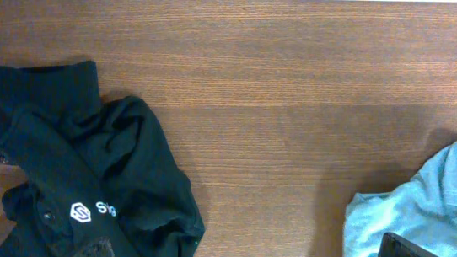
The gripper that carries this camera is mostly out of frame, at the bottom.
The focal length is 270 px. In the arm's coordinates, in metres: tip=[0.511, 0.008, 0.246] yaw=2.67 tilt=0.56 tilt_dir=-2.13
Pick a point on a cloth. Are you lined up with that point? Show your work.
Cloth: pixel (447, 211)
Spot straight below the gripper: (236, 199)
Offset right in the picture ≈ 0.258 m
Offset up in the picture ≈ -0.011 m
Picture right, in the arm's axes = (cos(yaw), sin(yaw)) = (cos(2.67), sin(2.67)) = (-0.891, 0.454)
Picture up, in the arm's axes = (-sin(yaw), cos(yaw)) = (-0.454, -0.891)
Move = offset right × picture right + offset up × picture up = 0.258 × (-0.891, 0.454) + (-0.011) × (-0.454, -0.891) = (-0.225, 0.127) m
Goal = tip + move = (0.511, 0.008) + (-0.225, 0.127) = (0.286, 0.135) m
Distance to move = √((-0.225)² + 0.127²) = 0.258 m
Lined up (within 0.02 m)? 0.258 ≥ 0.02, so no
